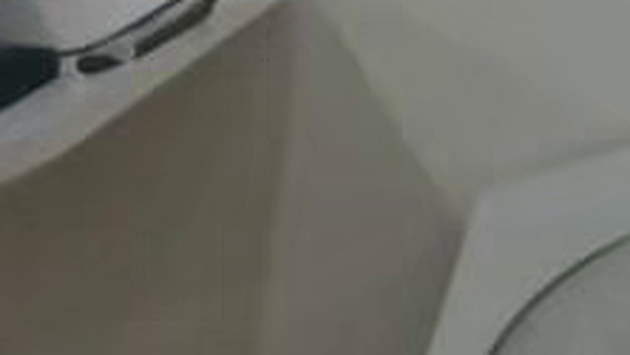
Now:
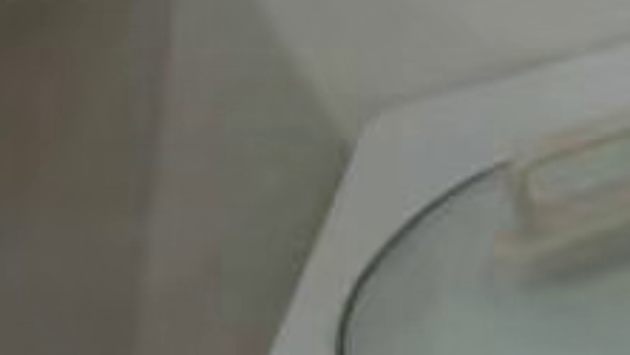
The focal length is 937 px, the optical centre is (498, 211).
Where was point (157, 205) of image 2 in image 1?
[275, 282]
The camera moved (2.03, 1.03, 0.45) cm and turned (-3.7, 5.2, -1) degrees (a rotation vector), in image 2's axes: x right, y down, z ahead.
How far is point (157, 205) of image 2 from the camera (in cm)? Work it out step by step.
In image 1: (275, 282)
Lens distortion: small
Corrected for the turn = (275, 282) rotated by (3.7, -5.2, 1) degrees = (183, 218)
Disparity in x = 183 - 157 = 26 px
Pixels from centre = 183 - 498 = -315 px
Depth = (focal length · move right - pixels from centre · move ahead) / disparity = (937 · 2.03 - (-315) · 0.45) / 26 = (1902.11 - (-141.75)) / 26 = 2043.86 / 26 = 78.6 cm
